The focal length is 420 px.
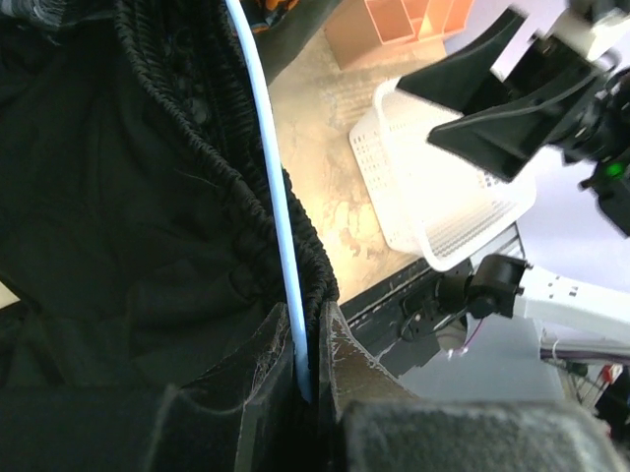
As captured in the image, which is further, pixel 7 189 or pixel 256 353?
pixel 7 189

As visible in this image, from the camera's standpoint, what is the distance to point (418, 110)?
72.3 cm

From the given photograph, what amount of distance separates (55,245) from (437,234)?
1.753 feet

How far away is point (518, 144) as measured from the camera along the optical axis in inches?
12.84

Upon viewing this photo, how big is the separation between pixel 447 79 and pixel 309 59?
0.285 meters

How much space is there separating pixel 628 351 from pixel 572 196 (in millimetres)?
312

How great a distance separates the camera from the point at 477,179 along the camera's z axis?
0.805 meters

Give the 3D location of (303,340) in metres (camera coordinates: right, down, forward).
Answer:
(-0.003, 0.026, 0.103)

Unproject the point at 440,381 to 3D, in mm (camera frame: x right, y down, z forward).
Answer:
(206, 238, 680)

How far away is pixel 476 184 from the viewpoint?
804 millimetres

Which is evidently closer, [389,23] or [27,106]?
[27,106]

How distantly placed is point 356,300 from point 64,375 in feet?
1.204

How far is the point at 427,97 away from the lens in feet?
1.304

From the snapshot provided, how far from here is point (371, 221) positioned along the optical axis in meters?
0.648

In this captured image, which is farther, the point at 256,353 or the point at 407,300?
the point at 407,300

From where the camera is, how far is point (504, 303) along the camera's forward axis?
0.586 meters

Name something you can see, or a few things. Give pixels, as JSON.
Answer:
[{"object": "gathered black waistband", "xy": [206, 158]}, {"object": "blue wire", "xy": [277, 197]}]

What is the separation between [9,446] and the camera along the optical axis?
31 mm
